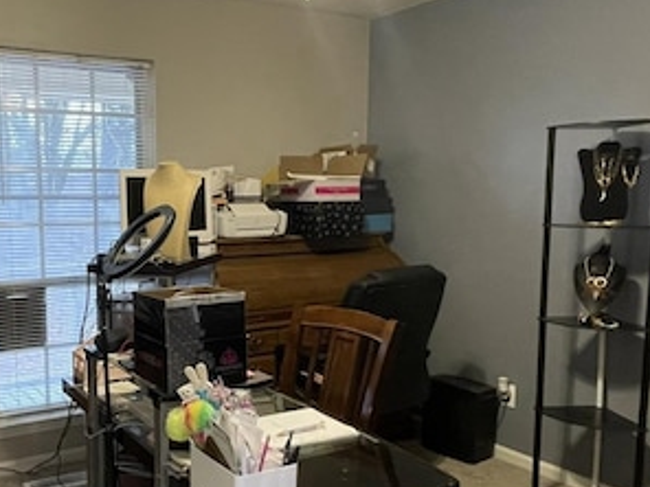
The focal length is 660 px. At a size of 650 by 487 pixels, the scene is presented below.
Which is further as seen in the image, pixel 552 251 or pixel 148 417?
pixel 552 251

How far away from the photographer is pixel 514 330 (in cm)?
355

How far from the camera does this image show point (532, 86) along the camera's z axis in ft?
11.3

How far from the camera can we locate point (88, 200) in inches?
127

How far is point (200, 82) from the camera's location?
350 cm

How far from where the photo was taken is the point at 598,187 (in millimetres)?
2981

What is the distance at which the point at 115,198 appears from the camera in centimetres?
332

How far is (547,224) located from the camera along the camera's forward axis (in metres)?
3.02

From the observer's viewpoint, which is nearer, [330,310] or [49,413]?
[330,310]

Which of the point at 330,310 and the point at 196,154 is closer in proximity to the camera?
the point at 330,310

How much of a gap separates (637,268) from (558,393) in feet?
2.28

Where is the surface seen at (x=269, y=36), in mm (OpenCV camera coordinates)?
(-341, -1160, 3748)

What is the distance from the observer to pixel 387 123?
4122 millimetres

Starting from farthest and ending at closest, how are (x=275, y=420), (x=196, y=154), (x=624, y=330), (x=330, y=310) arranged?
1. (x=196, y=154)
2. (x=624, y=330)
3. (x=330, y=310)
4. (x=275, y=420)

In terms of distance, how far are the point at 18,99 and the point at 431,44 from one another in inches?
88.5

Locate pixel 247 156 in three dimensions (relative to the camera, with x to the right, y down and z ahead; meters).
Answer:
(-0.46, -0.49, 3.72)

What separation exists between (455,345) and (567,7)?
175cm

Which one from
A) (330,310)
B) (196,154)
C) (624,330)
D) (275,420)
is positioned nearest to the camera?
(275,420)

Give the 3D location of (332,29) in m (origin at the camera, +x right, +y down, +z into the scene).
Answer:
(0.01, -1.26, 4.02)

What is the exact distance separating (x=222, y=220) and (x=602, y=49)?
180cm

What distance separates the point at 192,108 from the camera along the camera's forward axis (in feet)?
11.4

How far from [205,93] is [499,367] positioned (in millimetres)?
2106

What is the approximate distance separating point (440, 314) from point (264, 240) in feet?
3.97
